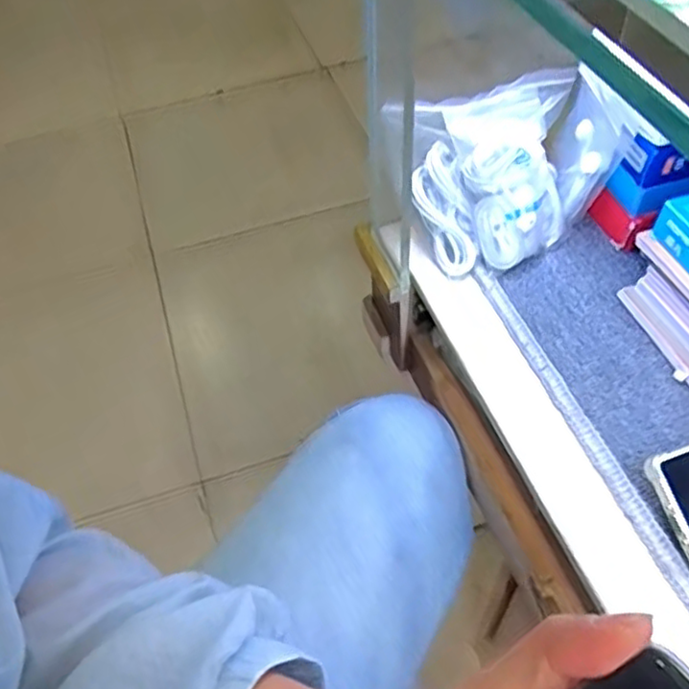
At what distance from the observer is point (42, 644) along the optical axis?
242mm

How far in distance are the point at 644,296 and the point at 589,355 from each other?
6.3 cm

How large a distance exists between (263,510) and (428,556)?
4.68 inches

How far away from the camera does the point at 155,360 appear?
5.211 feet

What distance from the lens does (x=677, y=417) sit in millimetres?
443

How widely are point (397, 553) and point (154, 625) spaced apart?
23.3cm

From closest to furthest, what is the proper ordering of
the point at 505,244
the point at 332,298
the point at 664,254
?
the point at 664,254 < the point at 505,244 < the point at 332,298

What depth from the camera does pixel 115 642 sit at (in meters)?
0.236

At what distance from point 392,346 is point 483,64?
28.7 centimetres

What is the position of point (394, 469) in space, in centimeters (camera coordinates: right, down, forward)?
(3.6, 9.1, 48.8)

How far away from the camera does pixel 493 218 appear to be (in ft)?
1.699

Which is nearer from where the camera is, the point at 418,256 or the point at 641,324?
the point at 641,324

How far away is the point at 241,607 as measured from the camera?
10.12 inches

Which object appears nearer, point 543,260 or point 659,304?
point 659,304

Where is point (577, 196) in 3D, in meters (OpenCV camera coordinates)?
(0.181, -0.115, 0.525)

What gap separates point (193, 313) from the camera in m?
1.566

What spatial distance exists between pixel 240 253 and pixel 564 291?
3.721 ft

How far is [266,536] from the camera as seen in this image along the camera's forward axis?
452mm

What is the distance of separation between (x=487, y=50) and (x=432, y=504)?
432 millimetres

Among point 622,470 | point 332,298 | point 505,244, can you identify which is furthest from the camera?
point 332,298

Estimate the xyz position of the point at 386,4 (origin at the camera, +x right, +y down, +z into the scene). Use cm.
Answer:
(2.6, -21.5, 42.6)

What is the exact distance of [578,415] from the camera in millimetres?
447

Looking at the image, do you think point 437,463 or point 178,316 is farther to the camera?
point 178,316
